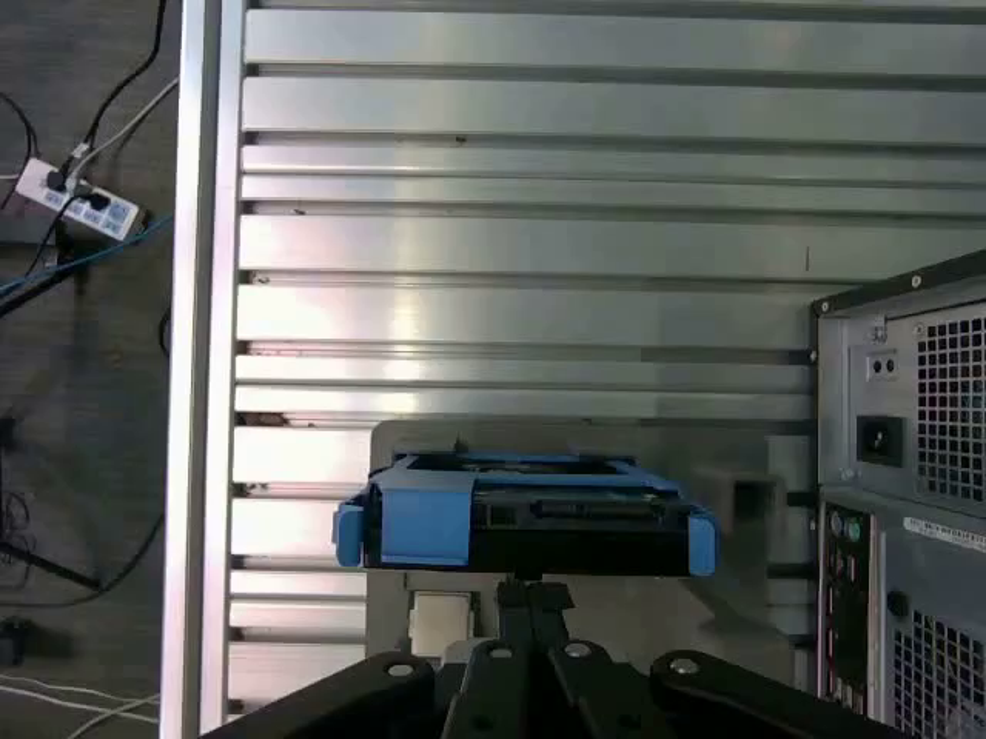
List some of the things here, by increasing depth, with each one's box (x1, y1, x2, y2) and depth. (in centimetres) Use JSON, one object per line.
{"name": "grey computer case", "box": [812, 252, 986, 737], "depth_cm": 28.8}
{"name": "grey metal panel", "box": [159, 0, 219, 739], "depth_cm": 33.3}
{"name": "grey metal panel", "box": [228, 642, 364, 708], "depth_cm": 33.7}
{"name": "grey metal panel", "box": [230, 597, 365, 639], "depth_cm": 33.8}
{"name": "grey metal panel", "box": [230, 570, 367, 599], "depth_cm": 33.9}
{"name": "grey metal panel", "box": [230, 499, 339, 560], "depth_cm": 34.0}
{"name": "grey metal panel", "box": [233, 426, 371, 485], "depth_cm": 34.2}
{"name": "grey metal panel", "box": [200, 0, 245, 733], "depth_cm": 34.2}
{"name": "grey metal panel", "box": [236, 385, 812, 420], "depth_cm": 34.3}
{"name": "grey metal panel", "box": [236, 354, 810, 394], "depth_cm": 34.3}
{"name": "grey metal panel", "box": [237, 285, 820, 349], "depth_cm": 34.4}
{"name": "grey metal panel", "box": [240, 216, 981, 282], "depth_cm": 34.6}
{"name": "grey metal panel", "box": [240, 176, 983, 217], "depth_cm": 34.7}
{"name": "grey metal panel", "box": [242, 134, 986, 186], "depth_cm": 34.8}
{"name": "grey metal panel", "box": [243, 77, 986, 146], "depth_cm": 34.9}
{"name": "grey metal panel", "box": [245, 9, 986, 75], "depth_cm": 35.0}
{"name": "white power strip", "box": [15, 159, 140, 240], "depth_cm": 116.4}

